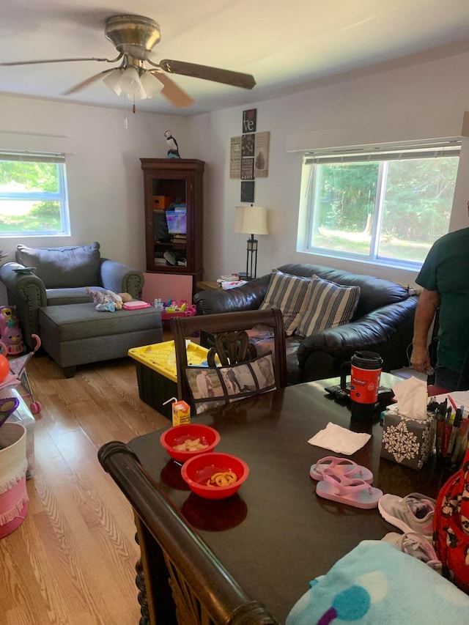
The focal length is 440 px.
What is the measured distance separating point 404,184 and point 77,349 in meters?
2.76

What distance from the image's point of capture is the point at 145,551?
0.73 meters

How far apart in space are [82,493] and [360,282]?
2228 millimetres

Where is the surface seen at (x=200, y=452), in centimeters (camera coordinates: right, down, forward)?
(-8, 32, 101)

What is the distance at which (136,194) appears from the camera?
16.9ft

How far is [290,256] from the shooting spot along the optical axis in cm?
410

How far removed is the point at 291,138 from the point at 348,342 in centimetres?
214

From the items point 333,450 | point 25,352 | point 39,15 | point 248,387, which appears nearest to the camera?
point 333,450

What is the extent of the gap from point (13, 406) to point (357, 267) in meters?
2.65

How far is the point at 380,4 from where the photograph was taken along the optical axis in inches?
80.0

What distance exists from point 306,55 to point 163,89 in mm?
943

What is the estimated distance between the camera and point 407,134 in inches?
117

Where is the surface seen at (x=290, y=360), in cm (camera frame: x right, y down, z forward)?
(34, 30, 271)

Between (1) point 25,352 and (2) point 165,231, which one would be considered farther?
(2) point 165,231

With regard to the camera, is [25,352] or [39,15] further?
[25,352]

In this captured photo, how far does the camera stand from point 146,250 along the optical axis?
5012 millimetres

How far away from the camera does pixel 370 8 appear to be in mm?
2076

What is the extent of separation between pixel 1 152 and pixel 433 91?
152 inches

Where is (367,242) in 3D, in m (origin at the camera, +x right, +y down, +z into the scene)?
(1.07, -0.56, 3.55)

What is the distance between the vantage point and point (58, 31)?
2521 millimetres

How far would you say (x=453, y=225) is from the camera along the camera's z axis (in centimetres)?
283

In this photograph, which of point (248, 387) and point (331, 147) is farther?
point (331, 147)

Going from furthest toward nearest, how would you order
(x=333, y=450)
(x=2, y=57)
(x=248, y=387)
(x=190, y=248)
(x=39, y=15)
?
(x=190, y=248) → (x=2, y=57) → (x=39, y=15) → (x=248, y=387) → (x=333, y=450)
